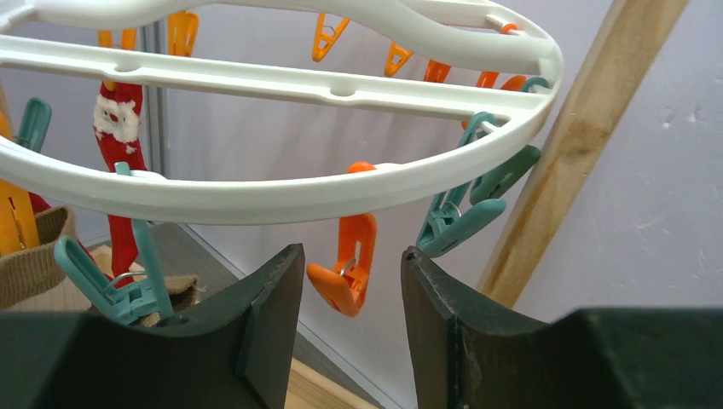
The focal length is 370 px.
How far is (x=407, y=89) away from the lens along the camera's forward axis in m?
0.160

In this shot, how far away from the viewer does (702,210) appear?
0.920ft

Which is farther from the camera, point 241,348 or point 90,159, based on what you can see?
point 90,159

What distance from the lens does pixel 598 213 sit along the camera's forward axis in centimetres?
32.5

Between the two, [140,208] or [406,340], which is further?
[406,340]

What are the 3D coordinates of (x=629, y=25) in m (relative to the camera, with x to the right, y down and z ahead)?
(0.092, -0.062, 0.123)

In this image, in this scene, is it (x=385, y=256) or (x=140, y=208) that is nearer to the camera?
(x=140, y=208)

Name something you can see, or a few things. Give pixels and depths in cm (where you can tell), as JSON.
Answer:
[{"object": "teal clip", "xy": [459, 223]}, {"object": "orange clip", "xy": [356, 232], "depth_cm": 13.4}, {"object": "hanger", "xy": [256, 200]}]

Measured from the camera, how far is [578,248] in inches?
13.50

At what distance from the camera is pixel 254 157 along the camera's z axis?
1.962ft

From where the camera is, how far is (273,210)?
111 millimetres

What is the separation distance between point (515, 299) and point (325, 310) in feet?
1.477

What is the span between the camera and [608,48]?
0.128 metres

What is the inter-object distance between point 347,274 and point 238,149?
0.530m

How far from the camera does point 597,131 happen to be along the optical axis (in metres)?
0.137

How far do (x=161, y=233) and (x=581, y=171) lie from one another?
0.771 meters

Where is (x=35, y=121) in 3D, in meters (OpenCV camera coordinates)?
(-0.182, -0.050, 0.206)

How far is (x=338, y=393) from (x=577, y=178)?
0.425 metres
